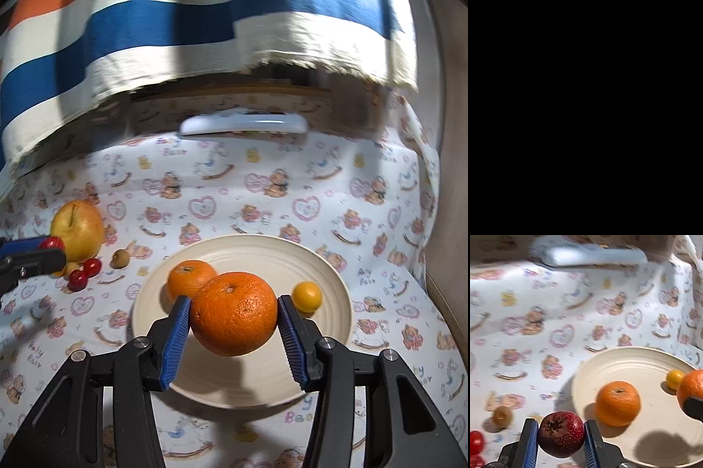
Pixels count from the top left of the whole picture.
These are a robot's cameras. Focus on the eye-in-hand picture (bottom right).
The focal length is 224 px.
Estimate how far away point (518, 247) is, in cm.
27.5
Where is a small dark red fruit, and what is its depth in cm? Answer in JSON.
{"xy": [561, 433], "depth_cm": 10.8}
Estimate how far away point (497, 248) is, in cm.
26.6
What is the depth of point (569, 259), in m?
0.225
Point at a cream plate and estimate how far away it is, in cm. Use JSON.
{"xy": [665, 445], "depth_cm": 21.2}
